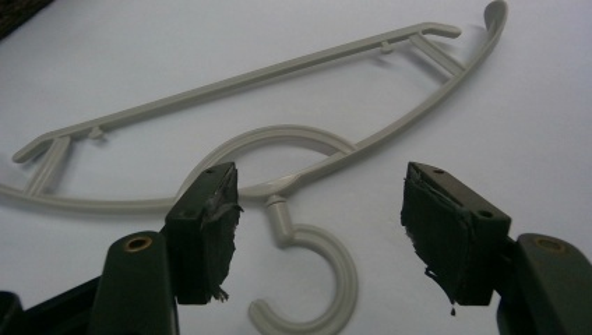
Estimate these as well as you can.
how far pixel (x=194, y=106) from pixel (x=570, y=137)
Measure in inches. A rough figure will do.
11 in
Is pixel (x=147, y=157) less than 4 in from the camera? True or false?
false
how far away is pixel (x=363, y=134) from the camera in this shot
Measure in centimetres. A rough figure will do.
21 cm
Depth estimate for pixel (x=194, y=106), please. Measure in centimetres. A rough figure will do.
24 cm
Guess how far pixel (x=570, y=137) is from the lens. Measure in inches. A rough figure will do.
8 in
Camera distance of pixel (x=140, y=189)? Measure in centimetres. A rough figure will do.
21 cm
